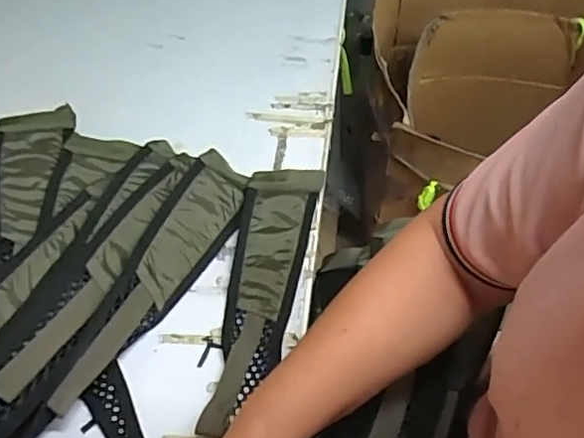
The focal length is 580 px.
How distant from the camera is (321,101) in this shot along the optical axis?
0.727m

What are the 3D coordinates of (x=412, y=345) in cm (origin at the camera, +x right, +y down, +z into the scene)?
(8.4, 8.8, 39.9)

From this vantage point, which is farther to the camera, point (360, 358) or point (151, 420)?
point (151, 420)

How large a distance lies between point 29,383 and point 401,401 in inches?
11.42

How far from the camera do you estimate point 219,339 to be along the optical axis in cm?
52.1

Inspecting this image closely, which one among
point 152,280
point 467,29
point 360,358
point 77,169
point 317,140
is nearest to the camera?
point 360,358

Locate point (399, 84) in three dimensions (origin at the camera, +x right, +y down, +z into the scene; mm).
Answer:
(285, -353, 1522)

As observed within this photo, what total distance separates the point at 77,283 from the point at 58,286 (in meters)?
0.016

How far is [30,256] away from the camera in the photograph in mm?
514

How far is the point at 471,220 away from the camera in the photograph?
36.5cm

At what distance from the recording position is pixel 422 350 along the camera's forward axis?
1.321 feet

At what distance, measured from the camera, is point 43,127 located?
620mm

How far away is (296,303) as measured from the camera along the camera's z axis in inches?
21.04

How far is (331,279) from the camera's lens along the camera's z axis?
630 millimetres

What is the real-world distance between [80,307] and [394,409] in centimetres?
27.6

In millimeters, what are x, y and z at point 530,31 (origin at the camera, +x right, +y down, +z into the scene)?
(549, -431, 1312)

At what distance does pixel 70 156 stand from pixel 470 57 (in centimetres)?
102.4

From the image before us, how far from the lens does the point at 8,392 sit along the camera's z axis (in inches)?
16.83

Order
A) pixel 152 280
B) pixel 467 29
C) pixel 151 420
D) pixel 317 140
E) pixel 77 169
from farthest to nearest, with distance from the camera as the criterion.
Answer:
1. pixel 467 29
2. pixel 317 140
3. pixel 77 169
4. pixel 152 280
5. pixel 151 420

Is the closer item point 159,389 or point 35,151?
point 159,389

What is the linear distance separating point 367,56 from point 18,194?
1.301 metres

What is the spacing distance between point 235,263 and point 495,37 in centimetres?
101.6

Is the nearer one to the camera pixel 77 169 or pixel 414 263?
pixel 414 263
